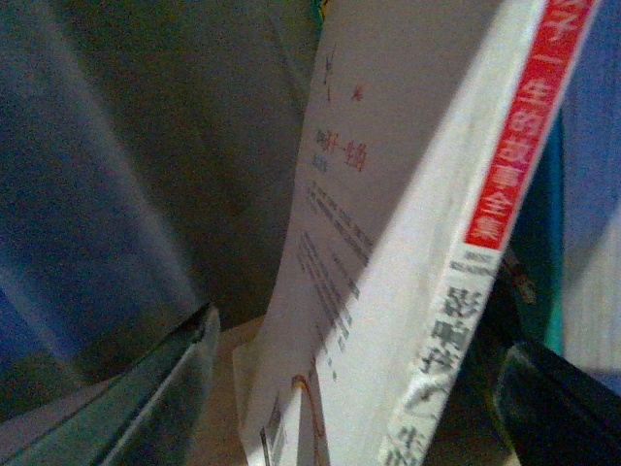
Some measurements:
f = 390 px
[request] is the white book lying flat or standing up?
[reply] standing up, tilted a bit
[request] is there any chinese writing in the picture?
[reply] yes, there are chinese characters printed on the book.
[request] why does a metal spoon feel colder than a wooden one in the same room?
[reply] metal conducts heat away from your hand faster than wood does.
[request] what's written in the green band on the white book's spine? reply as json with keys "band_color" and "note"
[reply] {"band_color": "red", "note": "the band on the spine is red, not green, and it has white chinese characters ending in 故事全集"}
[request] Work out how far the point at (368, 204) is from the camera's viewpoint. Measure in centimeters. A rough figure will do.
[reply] 9cm
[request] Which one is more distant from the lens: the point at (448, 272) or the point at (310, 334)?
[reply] the point at (310, 334)
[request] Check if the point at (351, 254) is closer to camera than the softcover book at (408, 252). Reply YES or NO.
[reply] NO
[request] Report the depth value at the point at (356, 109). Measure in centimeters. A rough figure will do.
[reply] 10cm
